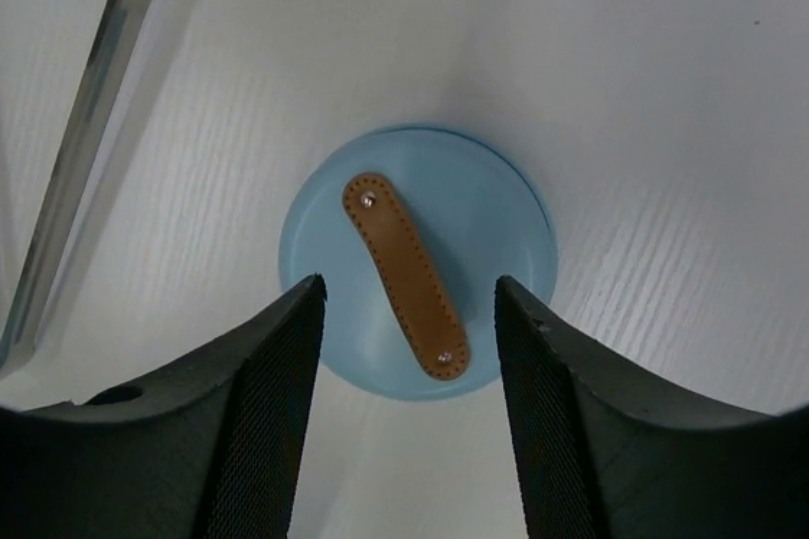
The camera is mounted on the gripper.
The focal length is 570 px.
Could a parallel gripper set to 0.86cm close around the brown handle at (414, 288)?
nope

